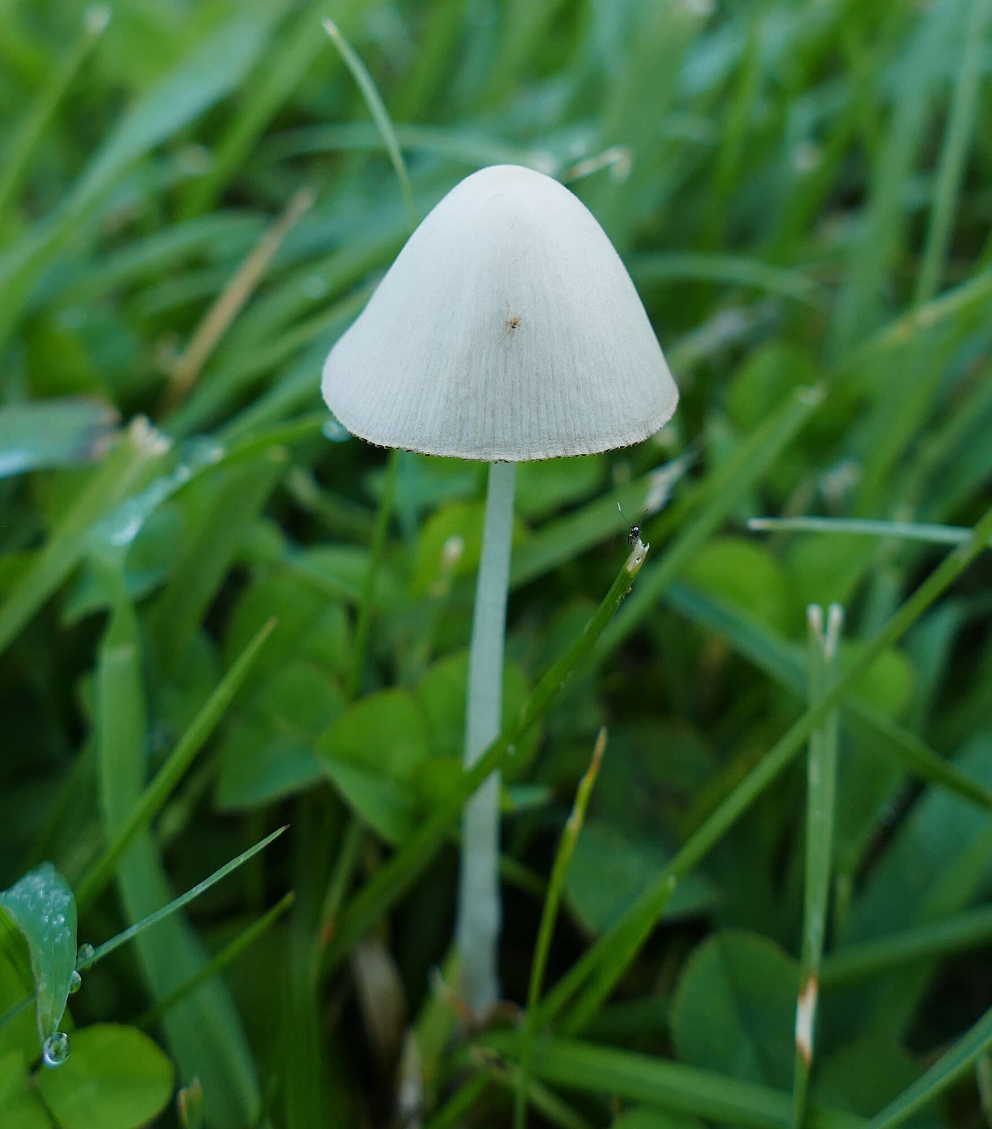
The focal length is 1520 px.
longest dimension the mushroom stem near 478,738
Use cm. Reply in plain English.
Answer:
I make the mushroom stem near 478,738 about 4.7 centimeters.
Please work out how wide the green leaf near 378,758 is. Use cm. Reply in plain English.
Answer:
Roughly 1.3 centimeters.
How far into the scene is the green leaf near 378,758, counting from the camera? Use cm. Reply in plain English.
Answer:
Looks like 13.8 centimeters.
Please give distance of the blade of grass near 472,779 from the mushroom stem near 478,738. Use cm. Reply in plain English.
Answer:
Around 0.4 centimeters, point to point.
